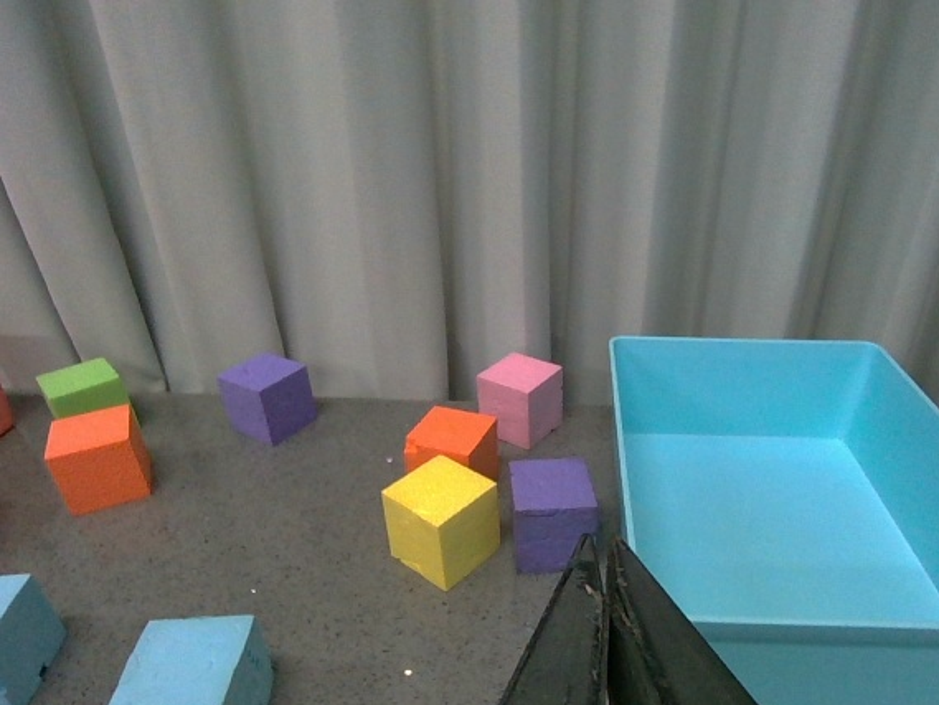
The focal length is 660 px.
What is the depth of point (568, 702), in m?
0.067
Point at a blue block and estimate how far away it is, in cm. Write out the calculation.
Position in the image: (188, 702)
Edge pixels: (110, 703), (270, 695)
Apparent size = sqrt((270 - 110)^2 + (703 - 695)^2) = 160 px
Actual size: about 8.2 cm
Distance = focal length * actual size / apparent size = 660 * 8.2 / 160 = 33.8 cm
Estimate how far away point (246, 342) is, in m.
0.676
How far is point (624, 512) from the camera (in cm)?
38.6
